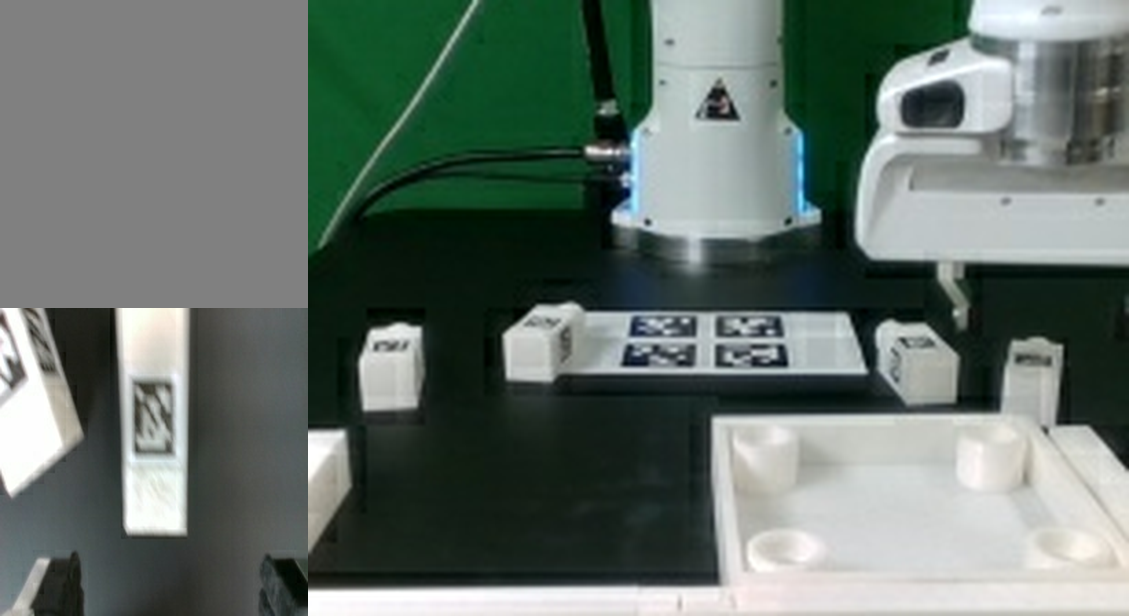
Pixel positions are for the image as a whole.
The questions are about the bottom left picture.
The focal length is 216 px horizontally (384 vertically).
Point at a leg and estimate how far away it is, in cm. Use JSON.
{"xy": [154, 425], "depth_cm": 10.2}
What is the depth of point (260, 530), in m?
0.14
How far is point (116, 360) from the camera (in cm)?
12.7
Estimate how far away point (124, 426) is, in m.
0.10
